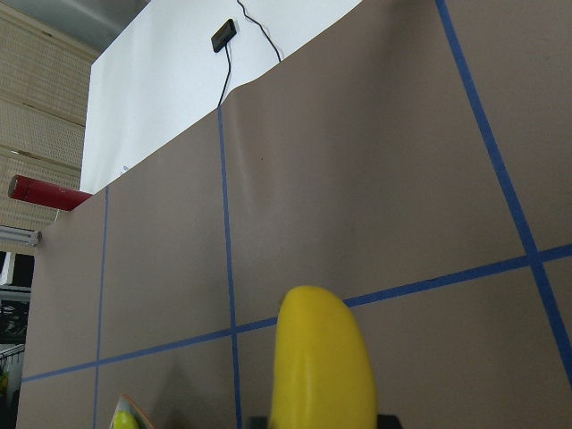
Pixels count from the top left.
[request] Verify: the point at x=189, y=202 has smaller depth from the camera than the point at x=475, y=98.
[reply] No
[request] Which is the more distant of the banana @ x=322, y=358 and the point at x=112, y=254?
[reply] The point at x=112, y=254
[request] Out of the point at x=276, y=50 and the point at x=232, y=139, which one is the farther away?
[reply] The point at x=276, y=50
[request] Checking: how far is the point at x=546, y=248 from my camera right now? Roughly is fine.
[reply] 370 mm
[request] The point at x=446, y=244 — depth? Roughly is fine.
[reply] 429 mm
[request] Please compute the straight-line distance between the point at x=546, y=248 and the banana @ x=322, y=358. Roughly is fine.
[reply] 313 mm
